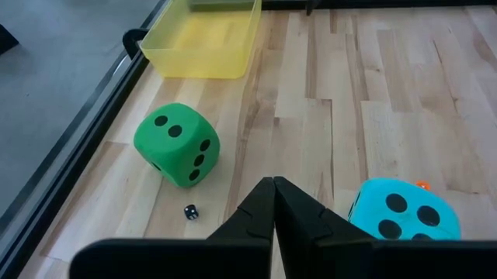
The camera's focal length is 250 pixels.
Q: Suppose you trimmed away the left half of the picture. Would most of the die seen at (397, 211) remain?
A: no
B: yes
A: B
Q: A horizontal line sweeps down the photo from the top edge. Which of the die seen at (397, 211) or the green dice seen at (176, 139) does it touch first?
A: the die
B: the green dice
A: B
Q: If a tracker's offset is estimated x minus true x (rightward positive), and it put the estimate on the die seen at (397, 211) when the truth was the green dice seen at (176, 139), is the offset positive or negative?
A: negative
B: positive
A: B
